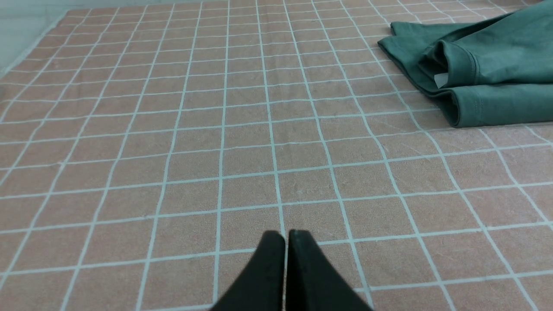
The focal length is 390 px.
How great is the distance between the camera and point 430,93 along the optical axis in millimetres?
416

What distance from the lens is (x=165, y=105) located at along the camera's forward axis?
1.421 feet

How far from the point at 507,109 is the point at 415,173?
118 mm

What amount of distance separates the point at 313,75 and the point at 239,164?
0.181 metres

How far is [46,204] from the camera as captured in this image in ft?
1.056

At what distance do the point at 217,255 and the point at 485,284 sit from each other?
6.98 inches

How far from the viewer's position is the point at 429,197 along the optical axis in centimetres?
30.9

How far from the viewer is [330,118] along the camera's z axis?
1.315ft

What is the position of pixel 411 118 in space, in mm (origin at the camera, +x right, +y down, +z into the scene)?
(135, -43, 395)

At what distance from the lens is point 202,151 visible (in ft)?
1.206

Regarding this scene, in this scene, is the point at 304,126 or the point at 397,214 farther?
the point at 304,126

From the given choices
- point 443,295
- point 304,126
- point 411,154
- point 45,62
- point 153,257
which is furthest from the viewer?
point 45,62

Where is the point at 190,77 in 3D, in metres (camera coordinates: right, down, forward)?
(-0.108, -0.102, 0.481)

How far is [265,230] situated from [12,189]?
0.225 m

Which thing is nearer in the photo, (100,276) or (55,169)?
(100,276)

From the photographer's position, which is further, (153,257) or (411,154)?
(411,154)

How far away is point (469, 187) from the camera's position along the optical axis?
1.037 ft

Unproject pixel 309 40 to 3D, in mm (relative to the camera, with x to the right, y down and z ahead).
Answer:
(44, -169, 552)

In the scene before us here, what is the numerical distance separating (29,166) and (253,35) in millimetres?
347

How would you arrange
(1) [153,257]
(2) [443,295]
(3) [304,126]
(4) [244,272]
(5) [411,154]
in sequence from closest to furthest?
(4) [244,272] → (2) [443,295] → (1) [153,257] → (5) [411,154] → (3) [304,126]

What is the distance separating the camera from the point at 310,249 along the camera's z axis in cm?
10.1

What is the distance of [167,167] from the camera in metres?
0.351

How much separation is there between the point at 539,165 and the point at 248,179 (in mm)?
248
